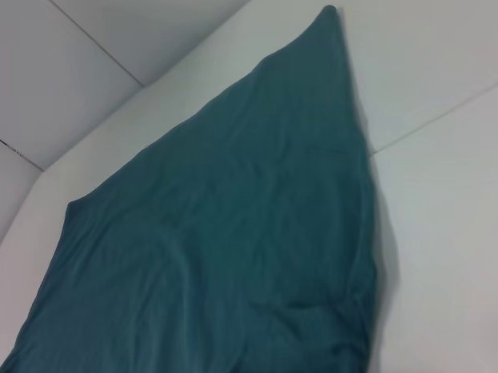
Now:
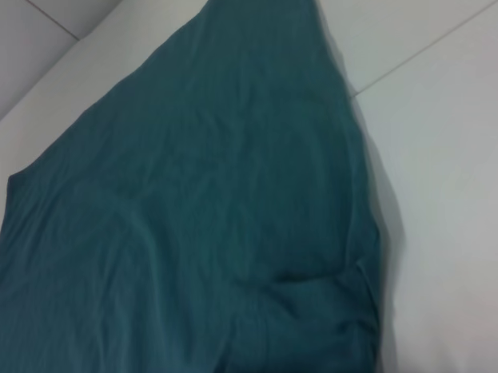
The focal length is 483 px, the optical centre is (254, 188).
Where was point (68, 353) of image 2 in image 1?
[102, 361]
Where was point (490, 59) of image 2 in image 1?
[487, 132]
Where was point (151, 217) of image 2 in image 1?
[188, 247]
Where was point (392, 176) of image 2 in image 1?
[394, 225]
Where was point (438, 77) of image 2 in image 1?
[443, 143]
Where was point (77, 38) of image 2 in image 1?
[143, 86]
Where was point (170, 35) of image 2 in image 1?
[224, 90]
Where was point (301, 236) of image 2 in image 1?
[313, 271]
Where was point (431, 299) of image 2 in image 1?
[413, 332]
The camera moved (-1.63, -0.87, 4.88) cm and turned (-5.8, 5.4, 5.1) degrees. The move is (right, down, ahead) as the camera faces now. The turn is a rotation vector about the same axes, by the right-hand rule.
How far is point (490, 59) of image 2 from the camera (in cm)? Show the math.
In image 1: (487, 132)
Lens distortion: small
Corrected for the turn = (487, 132) rotated by (5.8, -5.4, -5.1) degrees = (429, 67)
Disparity in x = 429 - 490 = -61 px
Pixels from centre = 429 - 254 = 175 px
Depth = (focal length · move right - pixels from centre · move ahead) / disparity = (483 · (-1.63) - 175 · 4.88) / (-61) = (-787.29 - 854) / (-61) = -1641.29 / (-61) = 26.9 cm
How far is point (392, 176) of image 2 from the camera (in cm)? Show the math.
In image 1: (394, 225)
Lens distortion: small
Corrected for the turn = (394, 225) rotated by (5.8, -5.4, -5.1) degrees = (346, 165)
Disparity in x = 346 - 392 = -46 px
Pixels from centre = 346 - 254 = 92 px
Depth = (focal length · move right - pixels from centre · move ahead) / disparity = (483 · (-1.63) - 92 · 4.88) / (-46) = (-787.29 - 448.96) / (-46) = -1236.25 / (-46) = 26.9 cm
